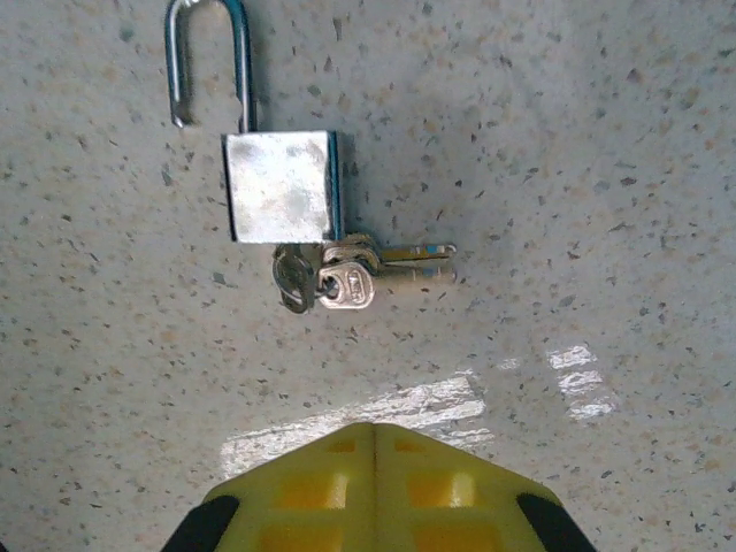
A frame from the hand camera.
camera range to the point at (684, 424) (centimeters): 13
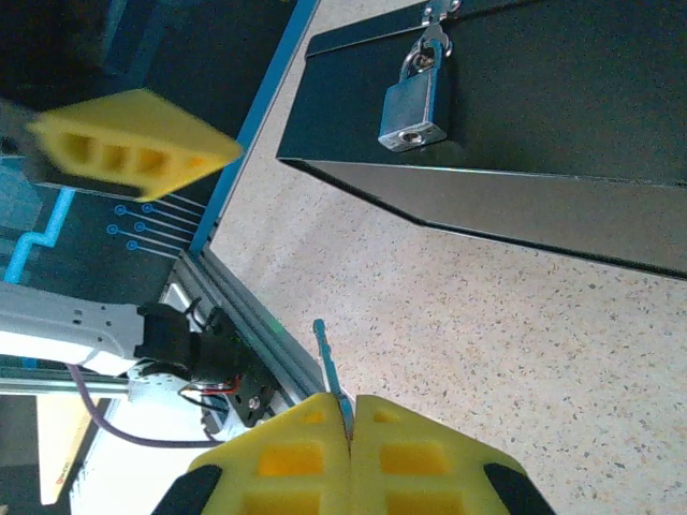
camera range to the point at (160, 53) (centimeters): 66
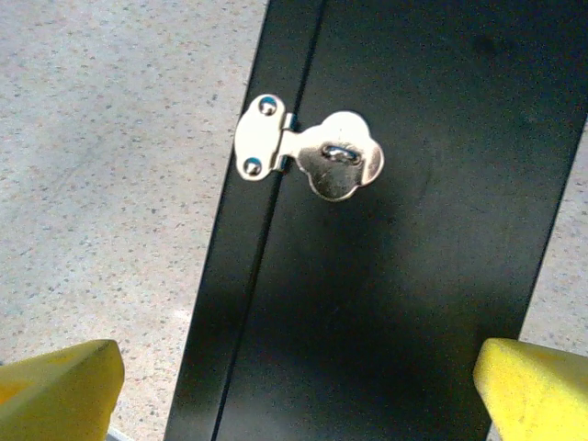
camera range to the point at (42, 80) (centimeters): 31
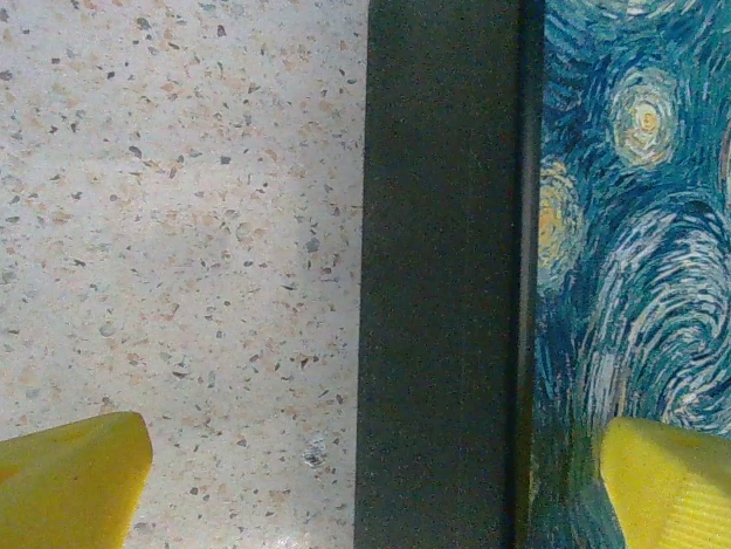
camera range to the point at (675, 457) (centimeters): 7
